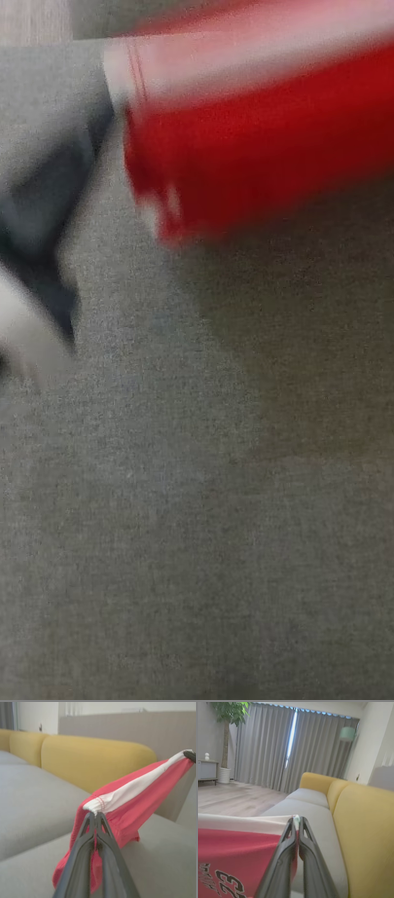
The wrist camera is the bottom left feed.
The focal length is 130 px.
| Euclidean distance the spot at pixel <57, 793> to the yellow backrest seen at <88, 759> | 34 cm |
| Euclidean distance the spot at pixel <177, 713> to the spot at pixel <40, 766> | 132 cm |
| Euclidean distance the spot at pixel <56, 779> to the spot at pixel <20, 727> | 237 cm |
